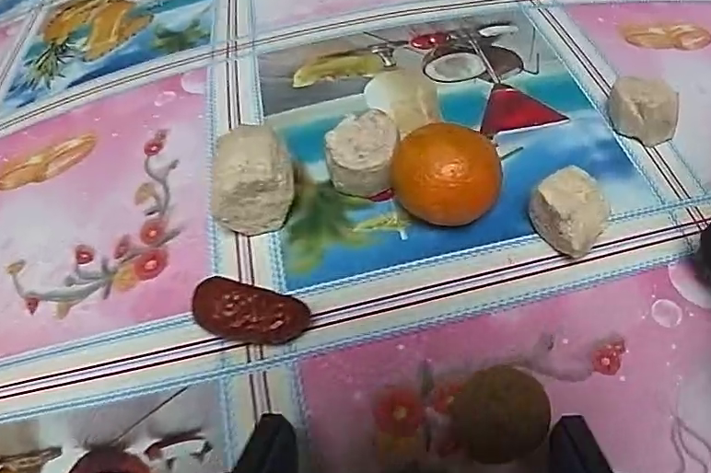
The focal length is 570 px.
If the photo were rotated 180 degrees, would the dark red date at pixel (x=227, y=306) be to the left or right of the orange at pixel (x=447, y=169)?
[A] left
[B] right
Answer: [B] right
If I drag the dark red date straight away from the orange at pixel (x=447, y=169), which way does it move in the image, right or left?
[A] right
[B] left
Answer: [B] left
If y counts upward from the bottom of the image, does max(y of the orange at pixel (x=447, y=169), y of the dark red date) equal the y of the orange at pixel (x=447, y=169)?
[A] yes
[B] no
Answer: [A] yes
